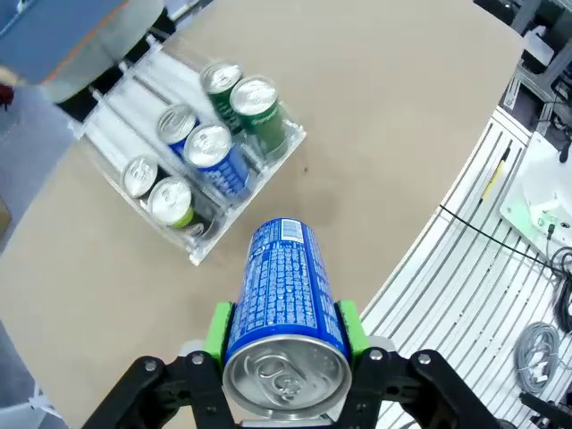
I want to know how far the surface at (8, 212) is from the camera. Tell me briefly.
151.5 cm or so.

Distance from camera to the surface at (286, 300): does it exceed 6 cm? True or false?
true

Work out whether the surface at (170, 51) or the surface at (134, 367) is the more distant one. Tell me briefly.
The more distant is the surface at (170, 51).

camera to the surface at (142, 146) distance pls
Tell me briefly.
Close to 49.6 cm.

